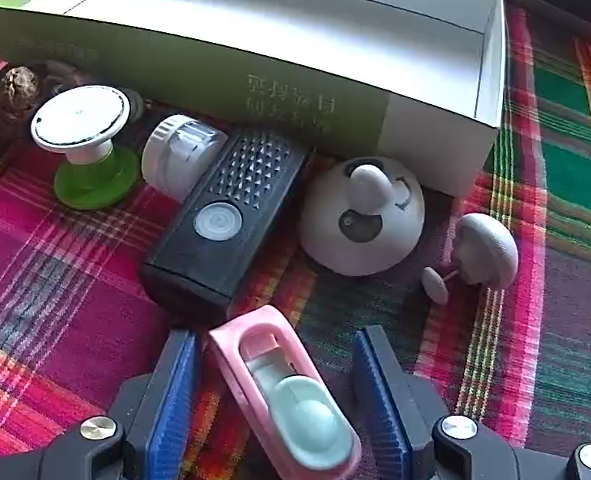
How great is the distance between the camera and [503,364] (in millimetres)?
130

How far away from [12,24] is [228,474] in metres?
0.213

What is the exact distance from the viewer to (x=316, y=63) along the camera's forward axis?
0.211 meters

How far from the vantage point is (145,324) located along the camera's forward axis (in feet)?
0.427

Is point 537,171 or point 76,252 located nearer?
point 76,252

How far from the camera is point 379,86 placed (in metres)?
0.144

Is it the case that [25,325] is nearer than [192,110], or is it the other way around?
[25,325]

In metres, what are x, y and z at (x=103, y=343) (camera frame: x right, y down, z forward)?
(-0.055, 0.030, 0.126)

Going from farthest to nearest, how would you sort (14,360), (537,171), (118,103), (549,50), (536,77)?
(549,50) → (536,77) → (537,171) → (118,103) → (14,360)

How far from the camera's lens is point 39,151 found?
16.8cm

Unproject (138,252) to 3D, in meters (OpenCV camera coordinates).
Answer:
(-0.050, 0.004, 0.145)

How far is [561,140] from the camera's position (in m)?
0.196

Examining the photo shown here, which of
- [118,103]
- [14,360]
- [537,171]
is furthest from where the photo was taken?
[537,171]

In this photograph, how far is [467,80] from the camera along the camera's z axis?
0.211 metres

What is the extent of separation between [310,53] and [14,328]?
0.575 feet

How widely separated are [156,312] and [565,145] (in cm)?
19.0

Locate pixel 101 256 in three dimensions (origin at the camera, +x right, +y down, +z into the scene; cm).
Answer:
(-6.2, 0.6, 14.2)

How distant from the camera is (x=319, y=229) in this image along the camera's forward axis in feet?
0.455

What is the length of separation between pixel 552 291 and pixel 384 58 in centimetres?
13.6

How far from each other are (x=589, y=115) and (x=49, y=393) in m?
0.271

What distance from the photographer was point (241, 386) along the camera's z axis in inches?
4.03
